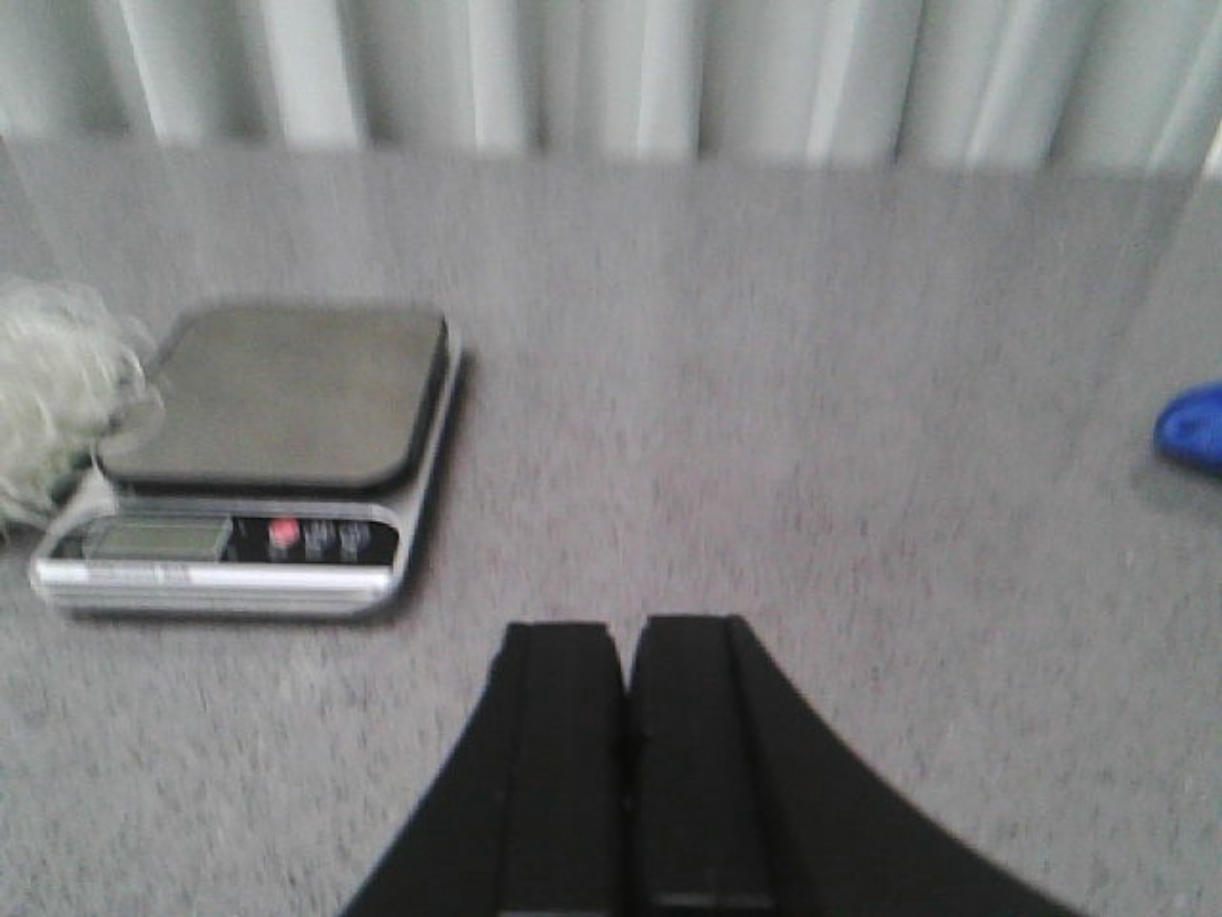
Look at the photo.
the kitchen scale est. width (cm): 14.3
